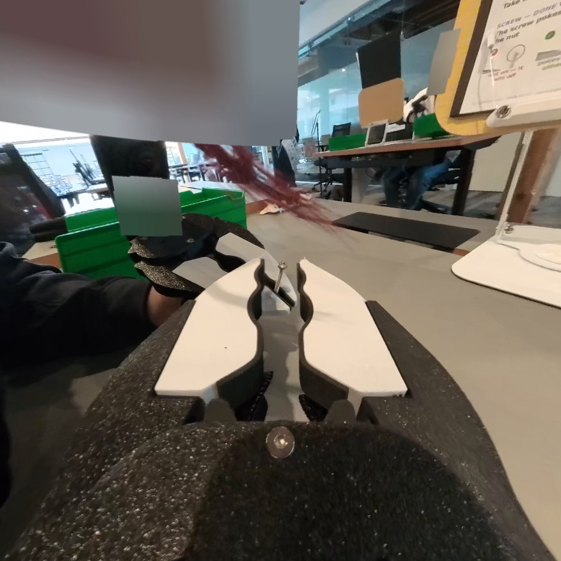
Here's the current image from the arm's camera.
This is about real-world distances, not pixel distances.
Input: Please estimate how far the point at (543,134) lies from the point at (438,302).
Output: Between the point at (543,134) and the point at (438,302), the distance is 7.7 feet.
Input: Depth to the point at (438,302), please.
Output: Relative to the camera, the point at (438,302) sits at a depth of 0.8 feet.
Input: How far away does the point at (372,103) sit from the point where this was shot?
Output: Measured from the camera, the point at (372,103) is 5.5 feet away.
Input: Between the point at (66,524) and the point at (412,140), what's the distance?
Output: Between the point at (66,524) and the point at (412,140), the distance is 6.9 feet.
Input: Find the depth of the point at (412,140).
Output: From the lens, the point at (412,140) is about 5.3 feet away.
